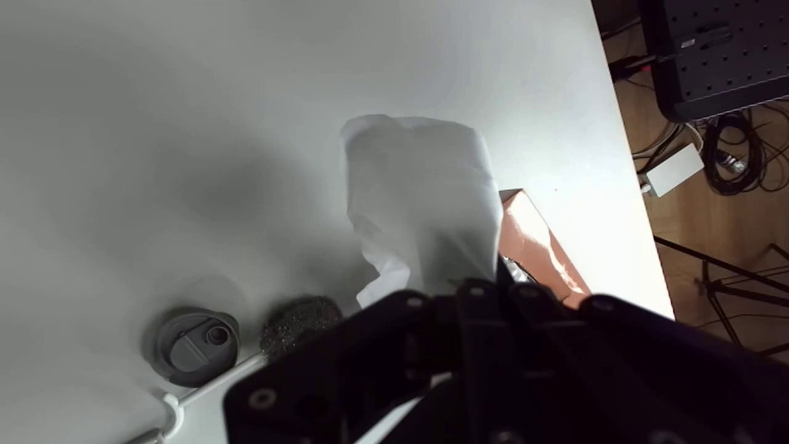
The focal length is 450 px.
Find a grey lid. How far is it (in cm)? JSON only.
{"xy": [196, 347], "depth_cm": 48.4}
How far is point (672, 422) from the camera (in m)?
0.073
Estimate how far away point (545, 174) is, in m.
0.560
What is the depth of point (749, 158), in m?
1.470
